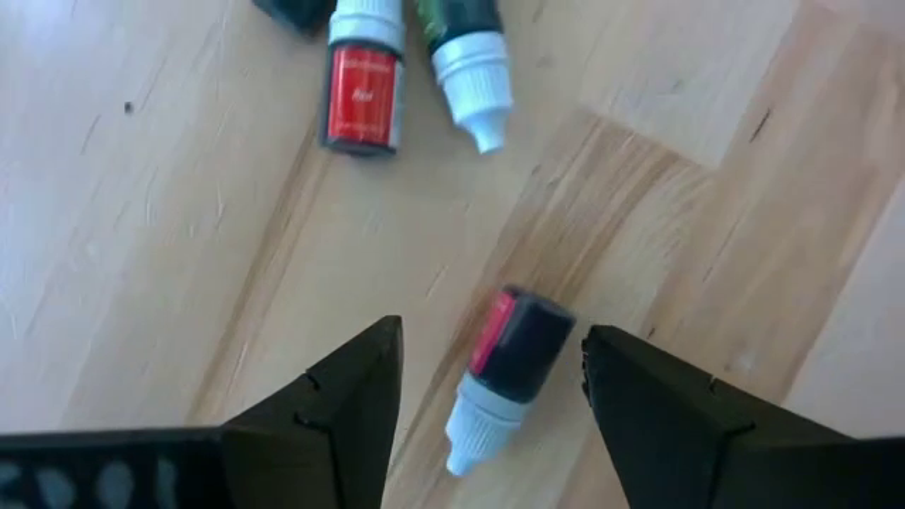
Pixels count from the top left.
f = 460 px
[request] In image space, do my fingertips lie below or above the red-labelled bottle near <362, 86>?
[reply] below
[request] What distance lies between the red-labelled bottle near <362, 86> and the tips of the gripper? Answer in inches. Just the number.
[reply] 2.6
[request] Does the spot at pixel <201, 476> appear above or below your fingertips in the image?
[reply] below
